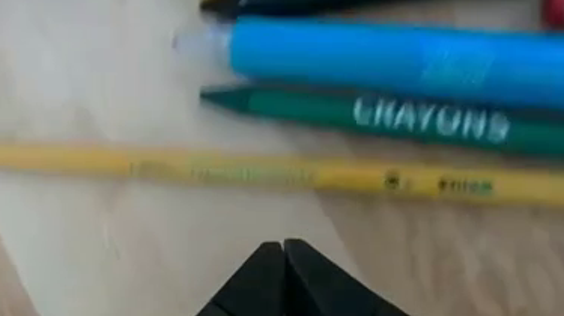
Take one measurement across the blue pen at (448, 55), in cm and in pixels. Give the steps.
Actual span ≈ 1.4 cm
Edges: (444, 99), (451, 28)
Span in the image = sqrt((451 - 444)^2 + (99 - 28)^2) = 71 px
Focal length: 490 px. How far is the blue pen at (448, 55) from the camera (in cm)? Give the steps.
Depth = focal length * actual span / span in the image = 490 * 1.4 / 71 = 9.7 cm
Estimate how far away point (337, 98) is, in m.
0.111
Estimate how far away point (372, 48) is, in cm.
10.3
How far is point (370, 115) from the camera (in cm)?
10.9
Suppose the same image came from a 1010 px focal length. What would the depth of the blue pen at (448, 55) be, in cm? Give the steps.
Depth = focal length * actual span / span in the image = 1010 * 1.4 / 71 = 19.9 cm
